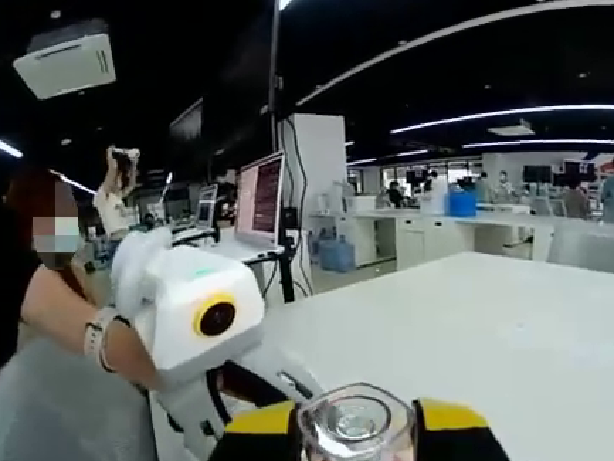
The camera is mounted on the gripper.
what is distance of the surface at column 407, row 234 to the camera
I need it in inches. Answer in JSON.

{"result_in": 119.9}

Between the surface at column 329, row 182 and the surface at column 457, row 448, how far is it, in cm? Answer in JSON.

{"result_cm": 493.2}

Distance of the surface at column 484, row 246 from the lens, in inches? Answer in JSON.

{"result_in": 110.4}

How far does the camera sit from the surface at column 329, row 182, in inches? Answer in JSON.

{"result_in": 193.1}

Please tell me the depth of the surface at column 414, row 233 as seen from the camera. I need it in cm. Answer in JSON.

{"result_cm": 296.4}

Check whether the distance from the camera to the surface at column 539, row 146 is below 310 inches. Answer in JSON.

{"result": true}

